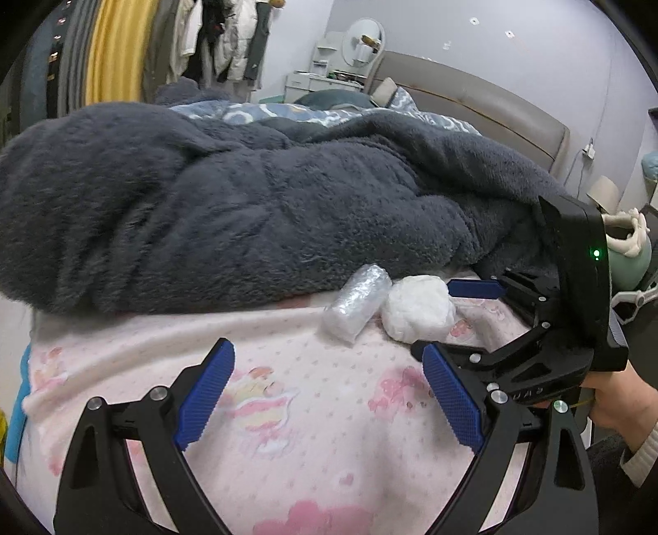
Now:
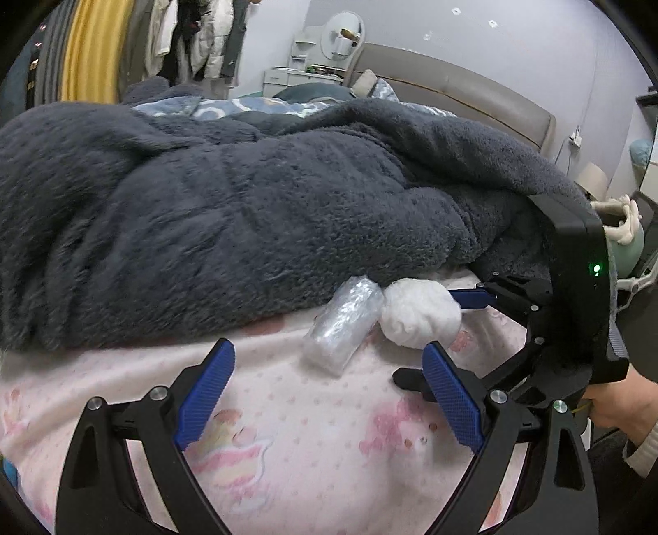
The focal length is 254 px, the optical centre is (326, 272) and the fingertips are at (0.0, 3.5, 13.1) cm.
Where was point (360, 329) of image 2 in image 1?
[370, 305]
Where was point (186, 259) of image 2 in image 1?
[236, 242]
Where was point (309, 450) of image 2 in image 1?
[327, 403]
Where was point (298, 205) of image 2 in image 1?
[327, 205]
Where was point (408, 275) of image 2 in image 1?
[415, 270]
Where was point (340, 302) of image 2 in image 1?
[353, 282]
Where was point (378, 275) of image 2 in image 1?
[390, 268]
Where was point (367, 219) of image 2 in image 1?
[382, 220]
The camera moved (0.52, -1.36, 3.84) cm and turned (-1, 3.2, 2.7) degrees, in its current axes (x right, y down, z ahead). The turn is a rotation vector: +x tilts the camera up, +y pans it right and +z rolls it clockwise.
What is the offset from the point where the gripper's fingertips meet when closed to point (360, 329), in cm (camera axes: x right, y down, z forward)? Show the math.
Match in image 1: (370, 305)
Lens distortion: small
With the camera's turn undone = (370, 305) rotated by (1, -3.2, -2.7) degrees = (357, 298)
Disparity in y = 298 - 329 = -31 px
Pixels from centre = 298 - 272 = 26 px
Depth = (focal length · move down - pixels from centre · move ahead) / disparity = (254 · (-1.36) - 26 · 3.84) / (-31) = (-345.44 - 99.84) / (-31) = -445.28 / (-31) = 14.4 cm
Right of the camera = (x - centre x) · depth / focal length = (360 - 326) · 14.4 / 254 = 1.9 cm
Down from the camera = (y - centre y) · depth / focal length = (329 - 272) · 14.4 / 254 = 3.2 cm
Offset = (right, down, depth) - fingertips = (1.9, 3.2, 14.4) - (0.0, 3.5, 13.1) = (1.9, -0.3, 1.3) cm
Is that point where the fingertips would close? maybe
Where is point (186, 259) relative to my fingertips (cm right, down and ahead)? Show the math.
Match in image 1: (236, 242)
Lens distortion: too large to triangulate
Depth ≈ 12.8 cm
Right of the camera ≈ -8.0 cm
Down from the camera ≈ -0.7 cm
Offset = (right, down, depth) - fingertips = (-8.0, -0.7, 12.8) - (0.0, 3.5, 13.1) = (-8.0, -4.2, -0.3) cm
Is that point where the fingertips would close? no
